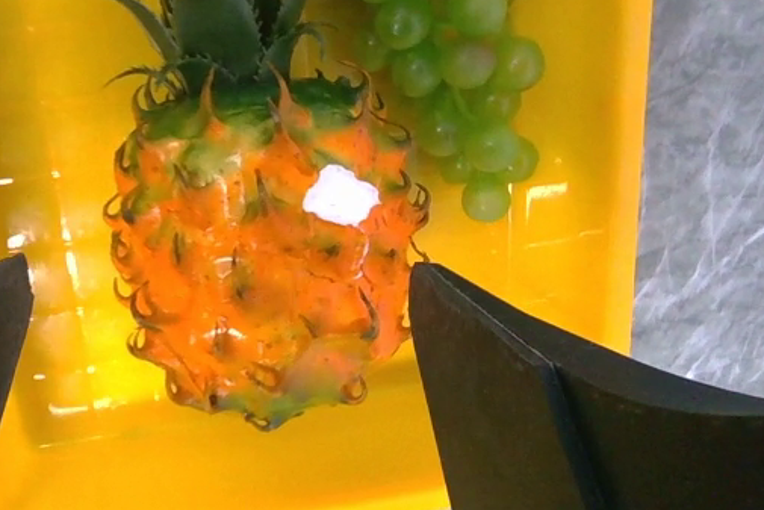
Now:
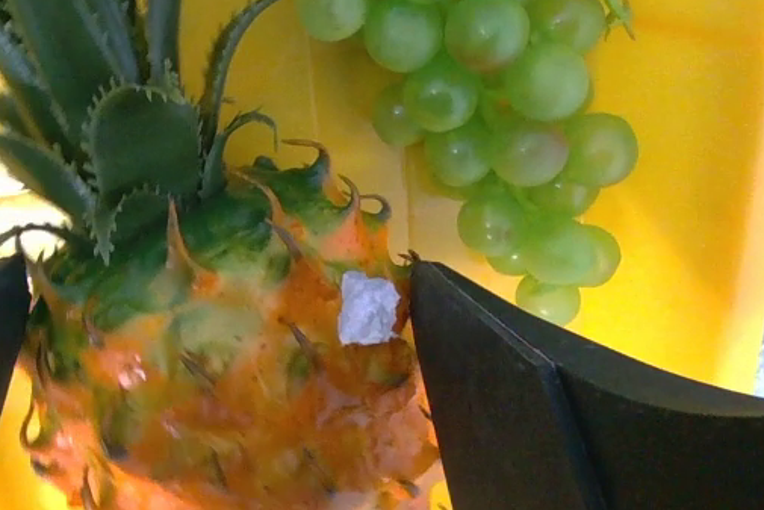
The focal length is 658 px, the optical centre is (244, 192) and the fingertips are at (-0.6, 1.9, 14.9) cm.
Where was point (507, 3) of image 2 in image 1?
out of view
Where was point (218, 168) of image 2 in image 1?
[270, 62]
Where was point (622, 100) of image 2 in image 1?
[533, 32]
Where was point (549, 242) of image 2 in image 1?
[484, 136]
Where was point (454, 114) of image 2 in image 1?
[413, 33]
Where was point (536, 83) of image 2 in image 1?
[471, 5]
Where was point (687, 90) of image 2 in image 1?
[577, 18]
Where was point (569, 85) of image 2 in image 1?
[494, 7]
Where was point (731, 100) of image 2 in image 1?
[604, 19]
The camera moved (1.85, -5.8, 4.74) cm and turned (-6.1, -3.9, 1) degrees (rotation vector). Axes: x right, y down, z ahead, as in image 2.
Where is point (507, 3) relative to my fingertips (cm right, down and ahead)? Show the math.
Same point in image 1: out of view, so can't triangulate
Depth by eye ~ 14.4 cm
Right of the camera = (x - centre x) * depth / focal length = (507 - 244) * 14.4 / 658 = 5.8 cm
Down from the camera = (y - centre y) * depth / focal length = (3 - 192) * 14.4 / 658 = -4.1 cm
From the fingertips = (right, down, depth) - fingertips = (5.8, -4.1, 14.4) - (-0.6, 1.9, 14.9) = (6.4, -6.0, -0.5) cm
Is that point where the fingertips would close? no
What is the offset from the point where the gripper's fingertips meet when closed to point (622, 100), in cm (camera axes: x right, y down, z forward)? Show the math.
Same point in image 1: (533, 32)
Lens distortion: small
With the camera's turn undone = (533, 32) rotated by (6.1, 3.9, -1) degrees = (595, -57)
Parallax in y = -57 - 100 = -157 px
Pixels from centre = -57 - 192 = -249 px
Depth = (focal length * move down - pixels from centre * move ahead) / parallax = (658 * (-5.8) - (-249) * 4.74) / (-157) = (-3816.4 - (-1180.26)) / (-157) = -2636.14 / (-157) = 16.8 cm
Right of the camera = (x - centre x) * depth / focal length = (622 - 244) * 16.8 / 658 = 9.7 cm
Down from the camera = (y - centre y) * depth / focal length = (100 - 192) * 16.8 / 658 = -2.3 cm
From the fingertips = (right, down, depth) - fingertips = (9.7, -2.3, 16.8) - (-0.6, 1.9, 14.9) = (10.3, -4.2, 1.9) cm
Is that point where the fingertips would close? no
